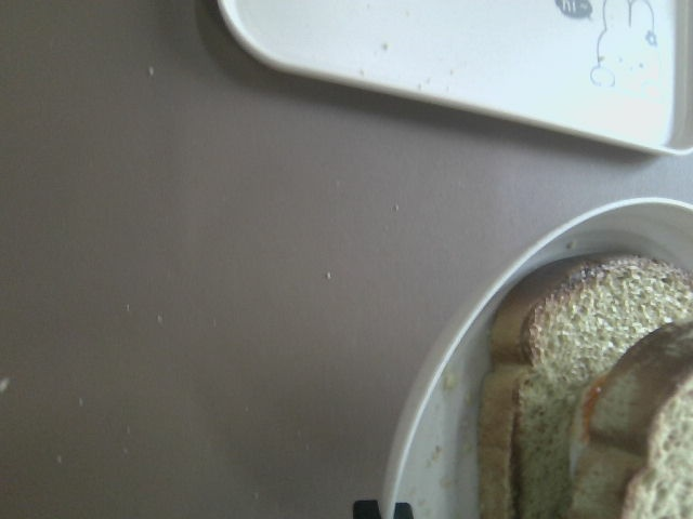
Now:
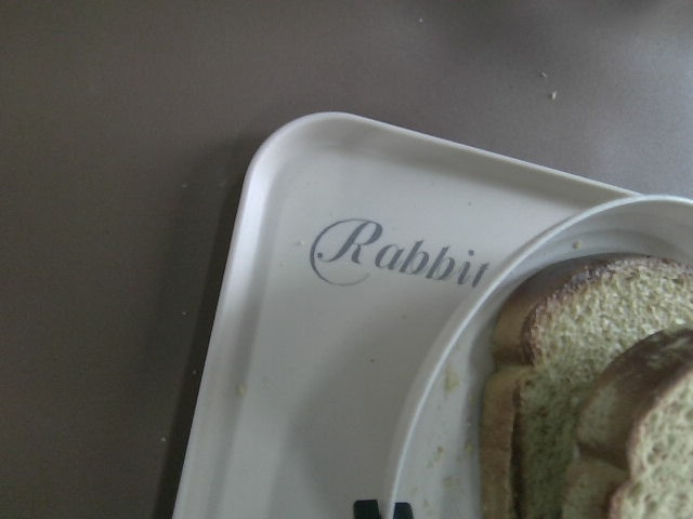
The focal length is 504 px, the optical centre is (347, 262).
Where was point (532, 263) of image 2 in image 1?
moved
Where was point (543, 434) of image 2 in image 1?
moved
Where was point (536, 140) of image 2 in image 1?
out of view
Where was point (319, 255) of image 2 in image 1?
out of view
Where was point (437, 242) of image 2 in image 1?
out of view
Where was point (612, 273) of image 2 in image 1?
moved
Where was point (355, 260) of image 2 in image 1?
out of view
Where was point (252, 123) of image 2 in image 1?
out of view
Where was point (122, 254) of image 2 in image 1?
out of view
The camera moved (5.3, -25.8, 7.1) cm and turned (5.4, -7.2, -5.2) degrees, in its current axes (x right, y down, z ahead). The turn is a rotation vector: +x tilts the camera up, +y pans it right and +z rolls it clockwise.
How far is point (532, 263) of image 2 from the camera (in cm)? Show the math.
Same point in image 1: it moved, so can't triangulate
Depth ≈ 17.5 cm
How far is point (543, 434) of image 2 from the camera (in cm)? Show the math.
Same point in image 1: it moved, so can't triangulate
Depth ≈ 15.4 cm
